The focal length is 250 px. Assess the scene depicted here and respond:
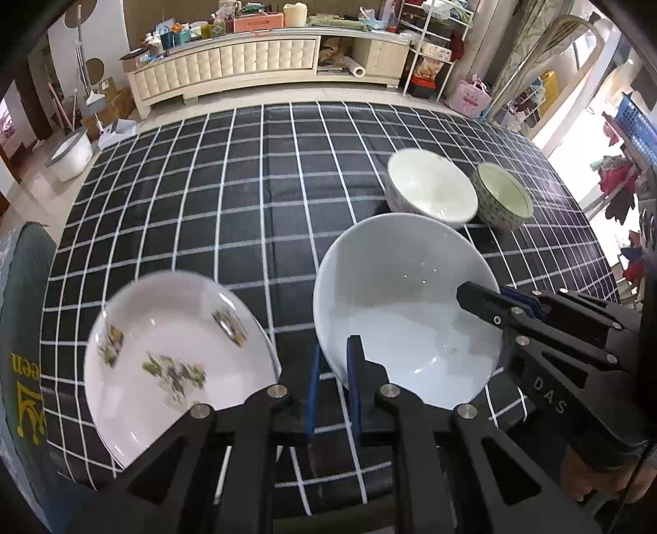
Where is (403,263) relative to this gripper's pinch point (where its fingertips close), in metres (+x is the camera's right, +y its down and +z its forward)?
(0.046, -0.043, 0.028)

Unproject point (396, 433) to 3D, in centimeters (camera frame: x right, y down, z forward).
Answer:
(1.9, 4.5, 6.0)

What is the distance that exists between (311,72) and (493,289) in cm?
159.9

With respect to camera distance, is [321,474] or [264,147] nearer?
[321,474]

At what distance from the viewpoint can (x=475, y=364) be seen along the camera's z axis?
12.7 cm

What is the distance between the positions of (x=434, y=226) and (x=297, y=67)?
1547mm

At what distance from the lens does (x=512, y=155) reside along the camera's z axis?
42.8cm

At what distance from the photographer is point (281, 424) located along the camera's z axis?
0.215 feet

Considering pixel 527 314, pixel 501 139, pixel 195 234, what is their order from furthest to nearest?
pixel 501 139 → pixel 195 234 → pixel 527 314

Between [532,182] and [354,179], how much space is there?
0.432 m

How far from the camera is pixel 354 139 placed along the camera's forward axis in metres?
0.340

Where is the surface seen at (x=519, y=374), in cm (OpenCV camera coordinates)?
(8.3, 4.4, 8.2)

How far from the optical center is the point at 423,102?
133.9 centimetres

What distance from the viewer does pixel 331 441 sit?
17.6 cm

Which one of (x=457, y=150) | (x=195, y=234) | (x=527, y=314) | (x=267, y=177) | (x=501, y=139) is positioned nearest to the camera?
(x=527, y=314)

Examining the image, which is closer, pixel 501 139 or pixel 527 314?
pixel 527 314

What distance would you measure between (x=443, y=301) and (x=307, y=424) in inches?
4.98

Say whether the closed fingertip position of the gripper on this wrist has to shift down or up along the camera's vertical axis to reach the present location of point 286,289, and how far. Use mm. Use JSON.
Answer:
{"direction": "up", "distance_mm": 22}

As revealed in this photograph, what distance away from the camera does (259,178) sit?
285mm

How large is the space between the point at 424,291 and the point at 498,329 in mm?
58

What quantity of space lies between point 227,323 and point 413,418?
0.154m

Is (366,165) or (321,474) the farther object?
(366,165)

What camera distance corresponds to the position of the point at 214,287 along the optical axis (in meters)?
0.171

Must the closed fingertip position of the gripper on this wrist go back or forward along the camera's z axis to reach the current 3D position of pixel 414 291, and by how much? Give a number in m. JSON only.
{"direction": "forward", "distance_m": 0.033}

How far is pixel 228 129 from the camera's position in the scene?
12.84 inches

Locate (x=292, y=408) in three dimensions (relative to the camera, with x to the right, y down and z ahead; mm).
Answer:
(-13, 42, 72)

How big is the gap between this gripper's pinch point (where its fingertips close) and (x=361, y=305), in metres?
0.036
